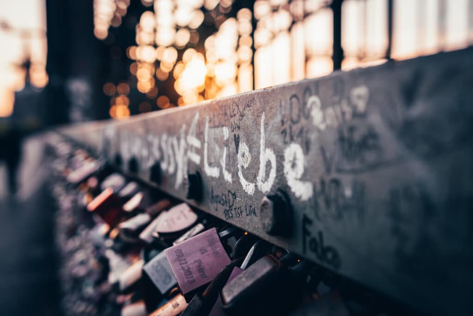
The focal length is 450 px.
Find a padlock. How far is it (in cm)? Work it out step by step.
Position in the image: (197, 261)
Edges: (179, 287), (218, 234)
Span in pixels = sqrt((218 - 179)^2 + (287 - 234)^2) = 66 px
Physical span: about 5.1 cm
Depth = focal length * physical span / span in pixels = 450 * 5.1 / 66 = 34.8 cm
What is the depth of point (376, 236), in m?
0.226
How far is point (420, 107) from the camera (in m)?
0.208
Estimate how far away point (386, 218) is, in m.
0.221
